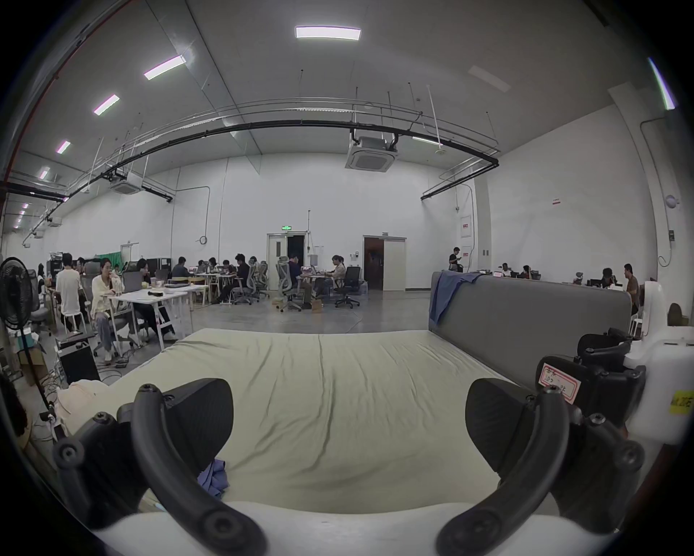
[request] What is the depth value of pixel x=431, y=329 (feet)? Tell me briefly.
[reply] Its depth is about 5.4ft.
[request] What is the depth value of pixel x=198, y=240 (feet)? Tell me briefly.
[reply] Its depth is about 21.9ft.
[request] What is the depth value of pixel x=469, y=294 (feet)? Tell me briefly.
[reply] Its depth is about 3.8ft.
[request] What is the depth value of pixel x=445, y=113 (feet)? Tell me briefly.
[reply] Its depth is about 13.1ft.
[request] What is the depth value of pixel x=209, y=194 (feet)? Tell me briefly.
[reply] Its depth is about 21.7ft.
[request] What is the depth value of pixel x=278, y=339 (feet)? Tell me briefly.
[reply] Its depth is about 4.7ft.
